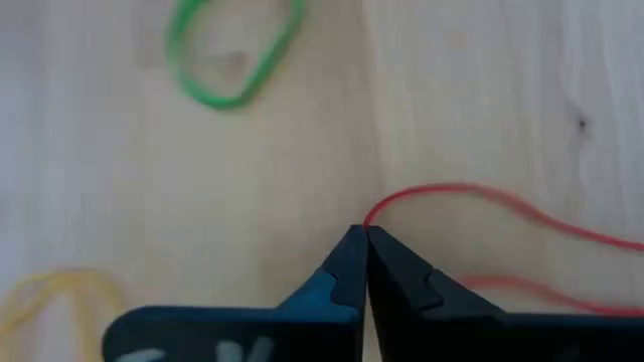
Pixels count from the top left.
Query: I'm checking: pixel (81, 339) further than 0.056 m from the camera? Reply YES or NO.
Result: YES
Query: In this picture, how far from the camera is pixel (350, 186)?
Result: 0.118 m
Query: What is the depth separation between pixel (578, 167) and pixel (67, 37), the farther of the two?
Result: 0.044 m
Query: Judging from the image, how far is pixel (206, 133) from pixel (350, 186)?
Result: 0.062 m
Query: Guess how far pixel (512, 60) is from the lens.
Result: 0.112 m
